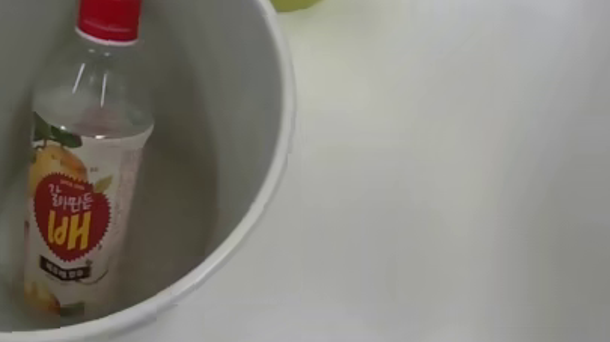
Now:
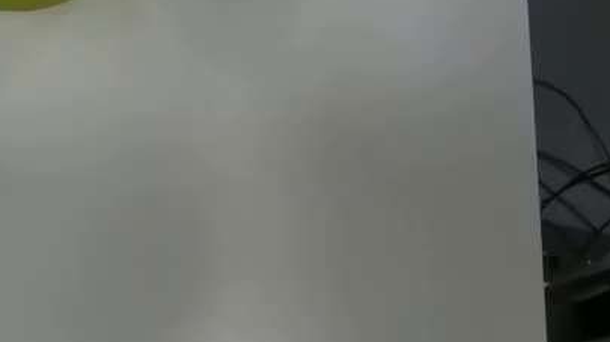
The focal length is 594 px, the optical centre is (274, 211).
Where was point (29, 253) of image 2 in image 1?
[272, 284]
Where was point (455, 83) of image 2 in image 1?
out of view
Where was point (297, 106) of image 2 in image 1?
[520, 172]
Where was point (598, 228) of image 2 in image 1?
out of view
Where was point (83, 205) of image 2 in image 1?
[321, 244]
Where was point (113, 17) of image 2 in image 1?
[351, 40]
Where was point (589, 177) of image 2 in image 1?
out of view
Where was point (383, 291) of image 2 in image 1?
out of view
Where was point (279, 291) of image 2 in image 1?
out of view
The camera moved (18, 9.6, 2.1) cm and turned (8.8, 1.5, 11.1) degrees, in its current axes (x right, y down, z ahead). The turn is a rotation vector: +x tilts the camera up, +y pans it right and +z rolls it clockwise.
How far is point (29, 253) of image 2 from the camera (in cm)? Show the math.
Same point in image 1: (272, 284)
Lens distortion: small
Without the rotation = (272, 284) rotated by (-8.8, -1.5, -11.1) degrees = (280, 379)
Shift in x = 280 - 29 = 251 px
Pixels from centre = 280 - 274 = 6 px
Depth = (focal length * move right - pixels from centre * move ahead) / shift = (594 * 18 - 6 * 2.1) / 251 = (10692 - 12.6) / 251 = 10679.4 / 251 = 42.5 cm
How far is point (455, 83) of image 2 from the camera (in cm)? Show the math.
Same point in image 1: out of view, so can't triangulate
Estimated depth ~ 53.6 cm
